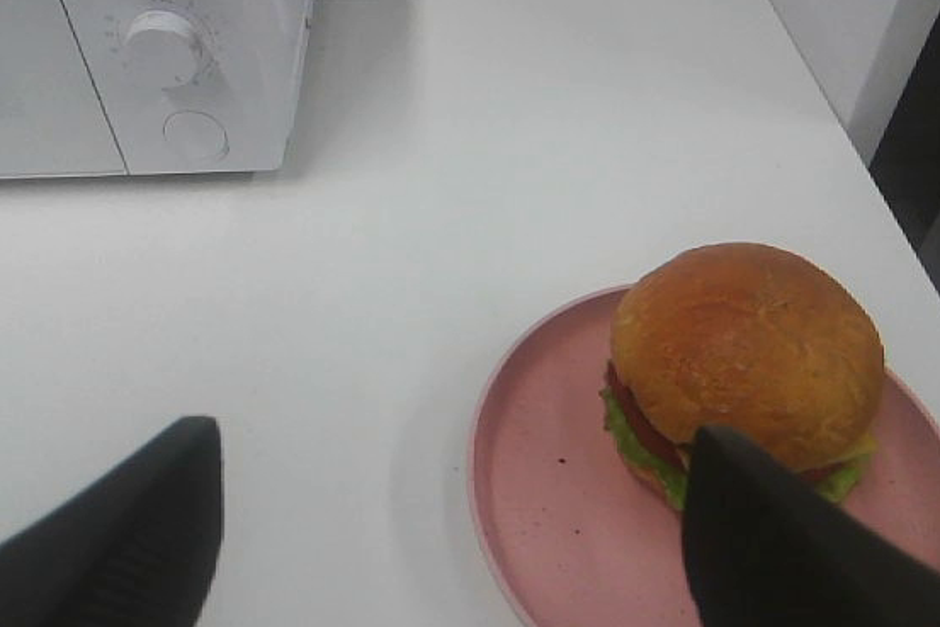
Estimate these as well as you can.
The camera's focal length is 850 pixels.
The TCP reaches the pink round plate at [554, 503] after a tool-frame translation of 4.4 centimeters to the right, 15.7 centimeters down and 20.3 centimeters forward.
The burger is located 20.9 centimeters from the end effector's fingertips.
